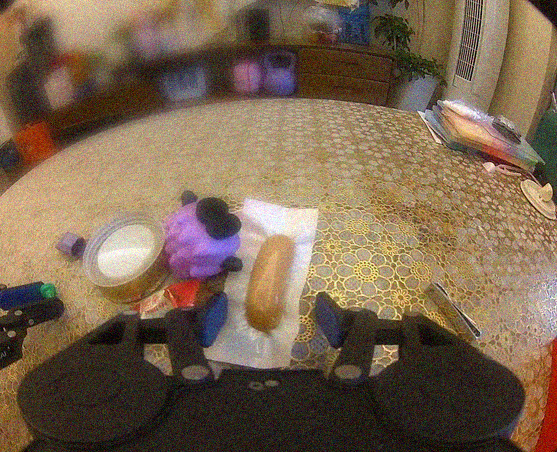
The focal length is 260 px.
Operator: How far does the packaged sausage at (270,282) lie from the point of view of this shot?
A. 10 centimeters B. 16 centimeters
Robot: B. 16 centimeters
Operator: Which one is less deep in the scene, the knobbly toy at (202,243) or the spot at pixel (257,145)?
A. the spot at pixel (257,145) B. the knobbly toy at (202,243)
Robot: B. the knobbly toy at (202,243)
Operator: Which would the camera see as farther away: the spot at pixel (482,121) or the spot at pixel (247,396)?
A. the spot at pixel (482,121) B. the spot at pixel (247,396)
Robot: A. the spot at pixel (482,121)
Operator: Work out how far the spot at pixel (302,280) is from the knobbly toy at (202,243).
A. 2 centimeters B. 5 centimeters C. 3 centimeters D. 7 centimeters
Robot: D. 7 centimeters
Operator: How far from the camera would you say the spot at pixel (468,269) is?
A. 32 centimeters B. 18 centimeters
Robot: B. 18 centimeters
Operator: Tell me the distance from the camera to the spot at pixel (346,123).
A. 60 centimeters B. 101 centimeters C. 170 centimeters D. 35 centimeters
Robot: D. 35 centimeters
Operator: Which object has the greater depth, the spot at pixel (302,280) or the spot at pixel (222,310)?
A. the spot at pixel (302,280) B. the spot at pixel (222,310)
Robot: A. the spot at pixel (302,280)
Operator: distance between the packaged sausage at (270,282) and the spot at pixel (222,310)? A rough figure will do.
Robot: 5 centimeters.
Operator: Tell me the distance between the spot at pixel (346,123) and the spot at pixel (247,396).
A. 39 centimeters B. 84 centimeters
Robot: A. 39 centimeters
